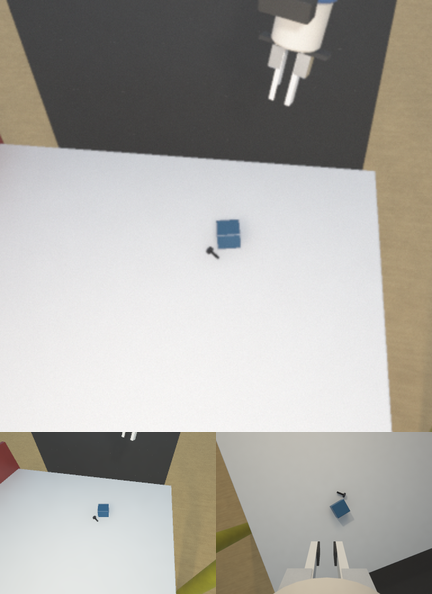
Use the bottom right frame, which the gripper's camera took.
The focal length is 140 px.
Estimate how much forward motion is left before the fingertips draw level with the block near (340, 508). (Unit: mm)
About 262mm.
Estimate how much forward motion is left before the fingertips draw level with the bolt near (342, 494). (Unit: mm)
About 297mm.
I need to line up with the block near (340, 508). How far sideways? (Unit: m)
0.038m to the right.
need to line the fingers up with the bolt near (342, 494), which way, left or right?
Right.
